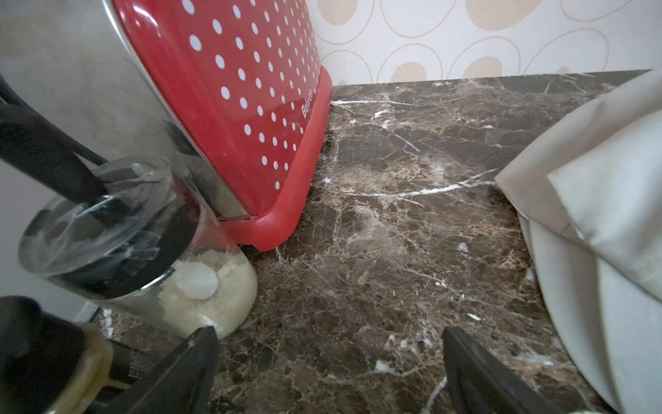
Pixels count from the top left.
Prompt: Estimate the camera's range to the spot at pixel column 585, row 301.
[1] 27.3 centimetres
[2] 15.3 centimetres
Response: [2]

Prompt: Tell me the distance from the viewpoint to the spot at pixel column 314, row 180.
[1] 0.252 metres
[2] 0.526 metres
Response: [1]

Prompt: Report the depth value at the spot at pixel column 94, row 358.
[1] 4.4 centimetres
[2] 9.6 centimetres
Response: [2]

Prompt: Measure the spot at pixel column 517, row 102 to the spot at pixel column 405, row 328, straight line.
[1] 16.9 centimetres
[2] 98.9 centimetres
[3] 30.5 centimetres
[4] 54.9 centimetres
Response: [3]

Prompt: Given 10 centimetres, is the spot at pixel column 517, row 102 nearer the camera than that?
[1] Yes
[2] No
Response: [2]

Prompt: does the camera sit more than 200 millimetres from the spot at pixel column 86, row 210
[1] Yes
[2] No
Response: [2]

